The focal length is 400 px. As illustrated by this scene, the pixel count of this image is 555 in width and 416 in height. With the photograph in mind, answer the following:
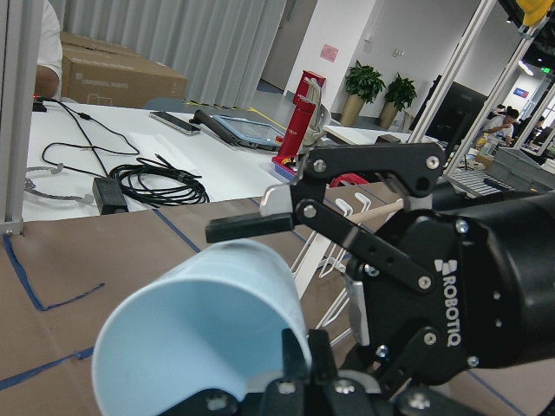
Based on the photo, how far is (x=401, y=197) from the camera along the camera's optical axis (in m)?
0.181

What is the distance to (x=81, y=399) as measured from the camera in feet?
1.219

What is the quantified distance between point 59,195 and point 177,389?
713mm

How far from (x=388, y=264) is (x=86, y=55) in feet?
10.169

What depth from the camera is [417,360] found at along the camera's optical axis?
0.173 m

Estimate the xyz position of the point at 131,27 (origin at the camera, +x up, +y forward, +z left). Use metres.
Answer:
(1.578, 3.472, 1.282)

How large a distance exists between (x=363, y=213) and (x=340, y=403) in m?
0.454

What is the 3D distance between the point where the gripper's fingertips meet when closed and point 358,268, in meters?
0.041

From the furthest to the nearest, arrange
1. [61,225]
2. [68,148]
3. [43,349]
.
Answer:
[68,148] > [61,225] > [43,349]

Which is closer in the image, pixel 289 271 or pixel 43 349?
pixel 289 271

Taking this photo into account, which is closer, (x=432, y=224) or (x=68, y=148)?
(x=432, y=224)

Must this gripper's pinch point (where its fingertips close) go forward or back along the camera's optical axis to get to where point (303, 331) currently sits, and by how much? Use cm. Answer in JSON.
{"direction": "back", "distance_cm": 2.1}

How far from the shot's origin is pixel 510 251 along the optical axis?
0.525 feet

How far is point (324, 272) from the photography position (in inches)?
28.44

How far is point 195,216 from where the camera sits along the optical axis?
0.733 metres

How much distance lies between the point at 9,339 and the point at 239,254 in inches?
13.76

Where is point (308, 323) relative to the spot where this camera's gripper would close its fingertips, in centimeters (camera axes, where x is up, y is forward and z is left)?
(-10.8, 42.3, -2.9)

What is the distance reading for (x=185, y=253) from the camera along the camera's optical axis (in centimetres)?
62.4

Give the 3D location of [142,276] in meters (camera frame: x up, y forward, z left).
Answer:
(-0.090, 0.546, 0.186)

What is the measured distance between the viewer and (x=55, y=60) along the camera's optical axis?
1.439 meters

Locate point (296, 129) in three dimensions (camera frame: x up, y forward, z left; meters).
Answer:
(0.274, 1.374, -0.056)

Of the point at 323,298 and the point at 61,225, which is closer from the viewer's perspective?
the point at 61,225

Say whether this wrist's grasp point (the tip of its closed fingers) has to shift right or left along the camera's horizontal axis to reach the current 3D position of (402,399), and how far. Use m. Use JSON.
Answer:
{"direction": "right", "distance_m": 0.021}

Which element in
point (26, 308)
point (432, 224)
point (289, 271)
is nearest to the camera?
point (432, 224)

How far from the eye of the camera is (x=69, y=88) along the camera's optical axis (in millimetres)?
2577

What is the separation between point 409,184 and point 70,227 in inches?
21.32

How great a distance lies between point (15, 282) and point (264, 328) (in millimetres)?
391
